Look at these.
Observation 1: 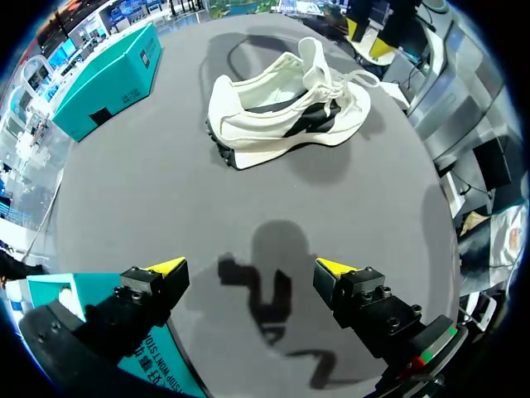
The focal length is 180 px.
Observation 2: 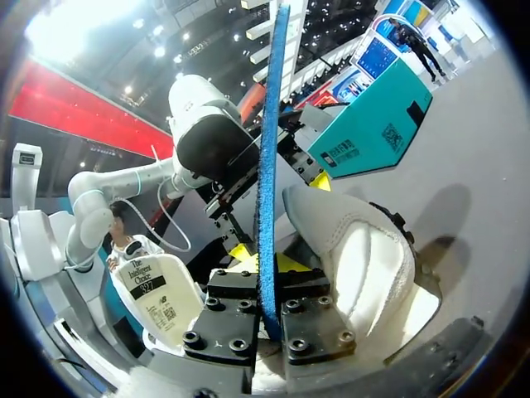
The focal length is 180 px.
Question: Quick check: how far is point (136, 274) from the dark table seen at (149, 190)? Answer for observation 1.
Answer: 222 mm

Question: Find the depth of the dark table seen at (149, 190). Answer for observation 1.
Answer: 243 mm

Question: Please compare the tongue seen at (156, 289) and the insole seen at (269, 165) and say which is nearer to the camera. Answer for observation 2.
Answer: The insole

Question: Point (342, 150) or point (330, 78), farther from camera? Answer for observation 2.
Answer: Point (330, 78)

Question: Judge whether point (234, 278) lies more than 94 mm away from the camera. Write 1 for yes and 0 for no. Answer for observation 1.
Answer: 1

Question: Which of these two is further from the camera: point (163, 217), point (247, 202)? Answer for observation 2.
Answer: Point (163, 217)

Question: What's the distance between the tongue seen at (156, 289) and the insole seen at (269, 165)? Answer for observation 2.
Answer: 130 mm

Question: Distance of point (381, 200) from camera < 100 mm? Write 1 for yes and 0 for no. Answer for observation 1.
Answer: 0

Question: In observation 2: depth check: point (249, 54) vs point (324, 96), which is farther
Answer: Point (324, 96)

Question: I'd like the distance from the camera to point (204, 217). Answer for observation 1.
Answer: 231 mm

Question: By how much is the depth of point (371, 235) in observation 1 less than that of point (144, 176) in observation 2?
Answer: 290 mm

